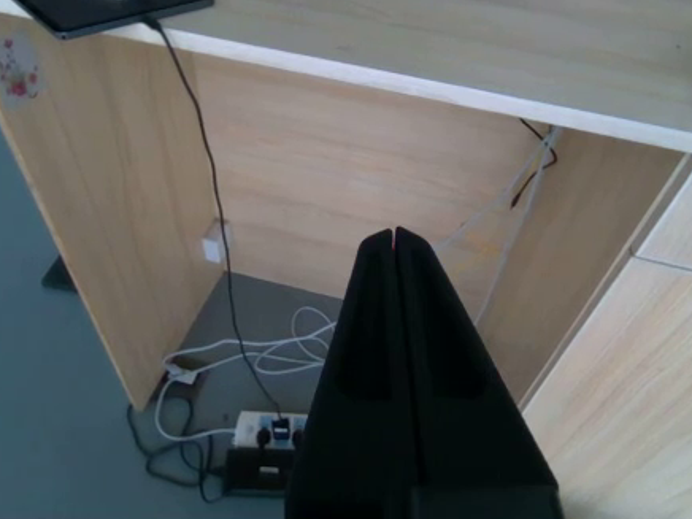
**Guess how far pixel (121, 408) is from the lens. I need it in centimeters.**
127.5

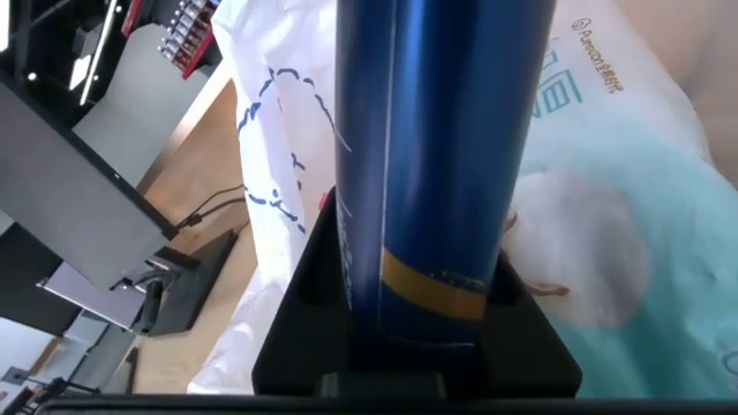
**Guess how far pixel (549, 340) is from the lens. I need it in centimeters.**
7.2

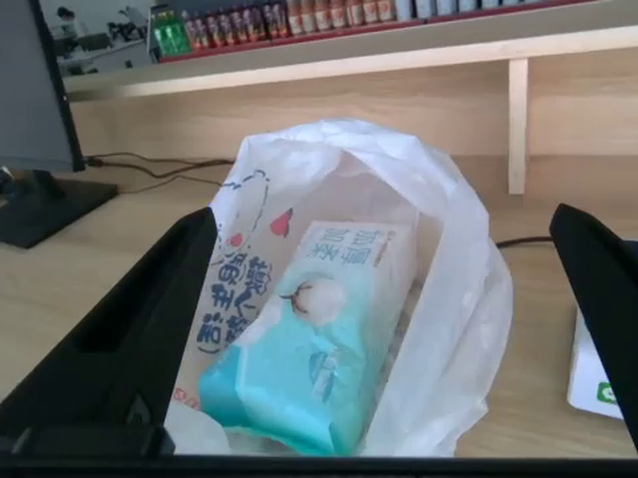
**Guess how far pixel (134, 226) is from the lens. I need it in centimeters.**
69.2

